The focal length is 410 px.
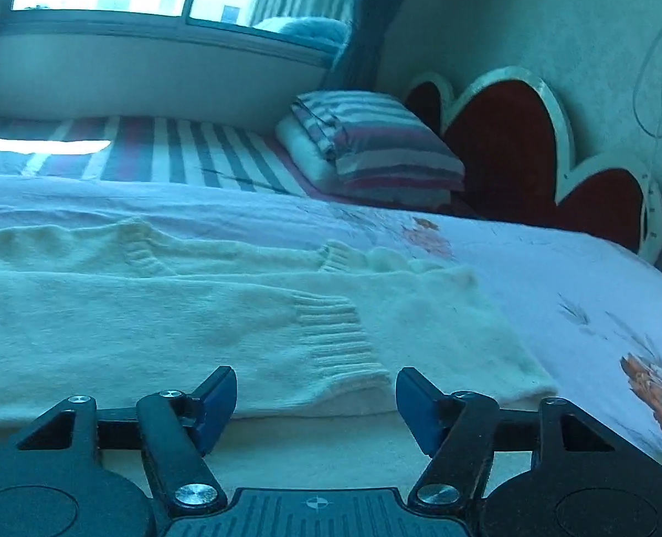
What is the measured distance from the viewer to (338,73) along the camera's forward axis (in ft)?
5.890

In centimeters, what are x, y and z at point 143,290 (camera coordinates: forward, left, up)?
(22.4, 10.9, -1.2)

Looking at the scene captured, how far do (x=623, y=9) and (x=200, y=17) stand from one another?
1783 millimetres

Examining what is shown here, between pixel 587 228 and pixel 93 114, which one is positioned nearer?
pixel 587 228

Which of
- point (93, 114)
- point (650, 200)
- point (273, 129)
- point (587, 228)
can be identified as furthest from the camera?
point (273, 129)

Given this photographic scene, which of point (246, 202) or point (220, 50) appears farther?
point (220, 50)

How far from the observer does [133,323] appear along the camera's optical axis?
20.6 centimetres

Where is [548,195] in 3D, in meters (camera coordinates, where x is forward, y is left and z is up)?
(1.278, -0.753, 0.254)

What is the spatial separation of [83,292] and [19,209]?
5.11 inches

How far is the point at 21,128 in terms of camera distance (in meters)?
1.215

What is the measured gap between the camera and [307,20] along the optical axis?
81.13 inches

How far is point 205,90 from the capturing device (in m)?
1.675

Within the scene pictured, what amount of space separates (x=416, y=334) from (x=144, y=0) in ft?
6.311

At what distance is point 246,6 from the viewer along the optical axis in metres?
2.583

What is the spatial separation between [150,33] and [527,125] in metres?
1.565

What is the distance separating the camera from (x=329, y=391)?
0.645 ft

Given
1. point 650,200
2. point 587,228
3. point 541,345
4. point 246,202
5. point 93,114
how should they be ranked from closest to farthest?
point 541,345 < point 246,202 < point 650,200 < point 587,228 < point 93,114

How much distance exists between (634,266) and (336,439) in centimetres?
77.6

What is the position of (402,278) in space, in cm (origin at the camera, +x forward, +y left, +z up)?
(31.9, -5.6, -0.7)

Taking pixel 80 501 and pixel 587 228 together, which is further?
pixel 587 228

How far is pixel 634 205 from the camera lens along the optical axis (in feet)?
3.197

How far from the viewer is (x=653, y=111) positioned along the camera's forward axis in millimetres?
939

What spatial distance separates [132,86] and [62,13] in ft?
1.643
